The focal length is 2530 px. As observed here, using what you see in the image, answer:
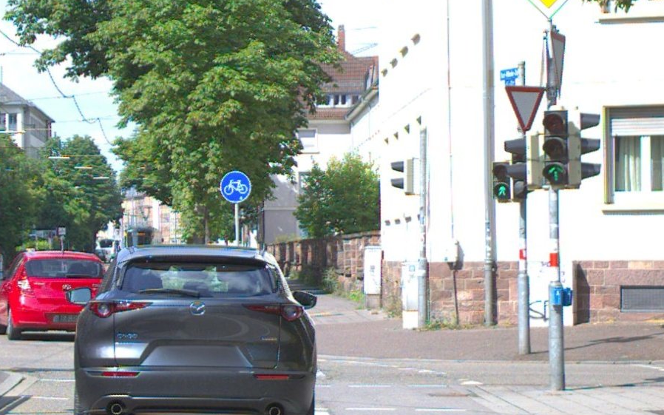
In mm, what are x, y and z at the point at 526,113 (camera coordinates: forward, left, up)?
(40710, -3114, 1489)

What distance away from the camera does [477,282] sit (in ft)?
134

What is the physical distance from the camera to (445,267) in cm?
4110

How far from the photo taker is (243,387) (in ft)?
58.0

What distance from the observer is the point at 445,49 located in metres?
42.3

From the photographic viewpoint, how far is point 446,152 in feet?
135

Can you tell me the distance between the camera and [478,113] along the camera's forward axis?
40.9m

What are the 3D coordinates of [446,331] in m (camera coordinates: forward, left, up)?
(40.43, -1.82, -1.96)

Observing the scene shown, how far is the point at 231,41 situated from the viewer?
6948 cm

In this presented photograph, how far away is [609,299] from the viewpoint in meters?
40.2

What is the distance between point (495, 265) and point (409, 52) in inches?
463

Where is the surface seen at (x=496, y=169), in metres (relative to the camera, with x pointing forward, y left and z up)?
(40.84, -2.64, 0.61)

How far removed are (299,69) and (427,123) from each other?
23506 mm

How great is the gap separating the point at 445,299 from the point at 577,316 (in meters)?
2.33

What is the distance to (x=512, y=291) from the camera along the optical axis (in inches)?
1600
